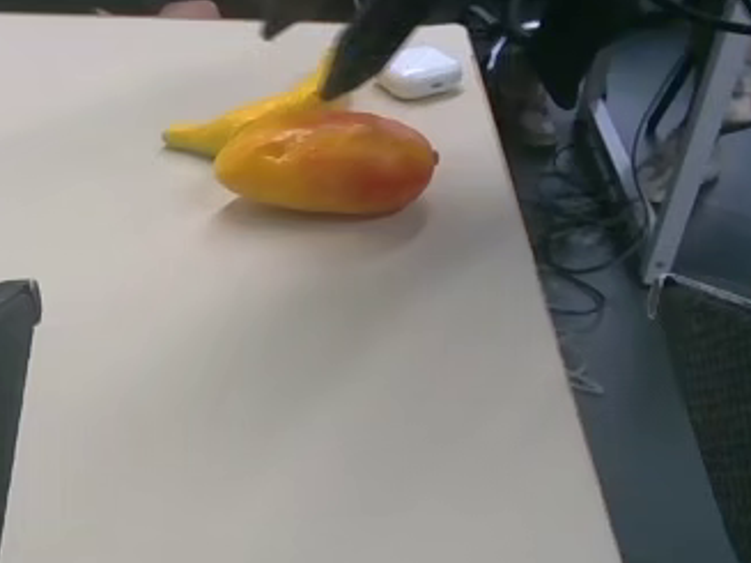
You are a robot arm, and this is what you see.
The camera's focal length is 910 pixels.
Taking its longest dimension, the mango at (322,159) measures about 10.5 centimeters.
In reality, the mango at (322,159) is 5.0 centimeters wide.
In this image, the depth of the mango at (322,159) is roughly 43.9 centimeters.
